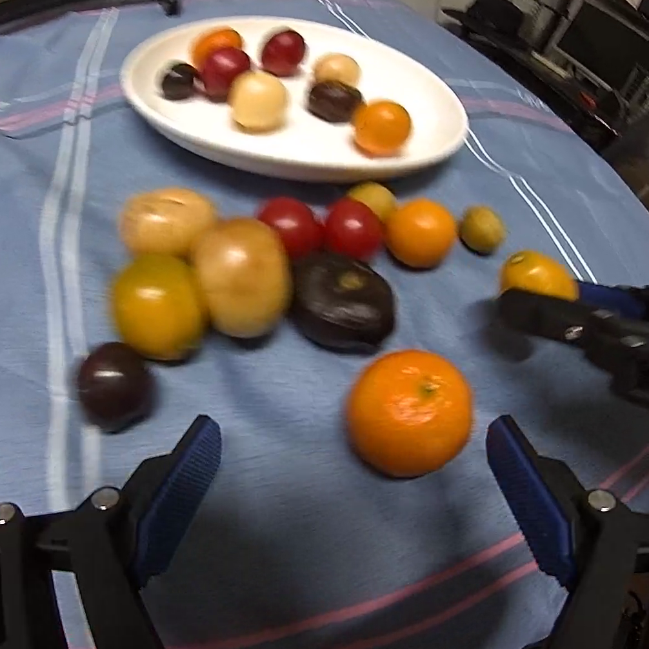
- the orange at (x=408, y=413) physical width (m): 0.04
